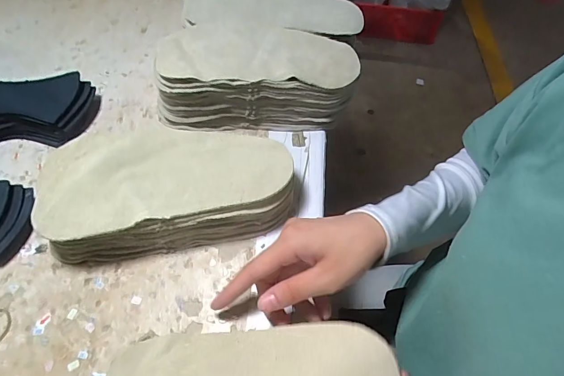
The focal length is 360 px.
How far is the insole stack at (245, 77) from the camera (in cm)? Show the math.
Edges: (154, 72), (360, 72)
Physical span ≈ 23.5 cm
Apparent span = 360 − 154 = 206 px
Depth = focal length × physical span ÷ apparent span = 360 × 23.5 ÷ 206 = 41.1 cm
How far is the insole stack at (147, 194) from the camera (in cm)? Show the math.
Edges: (32, 212), (293, 167)
Physical span ≈ 24.6 cm
Apparent span = √((293 − 32)² + (212 − 167)²) = 265 px
Depth = focal length × physical span ÷ apparent span = 360 × 24.6 ÷ 265 = 33.4 cm
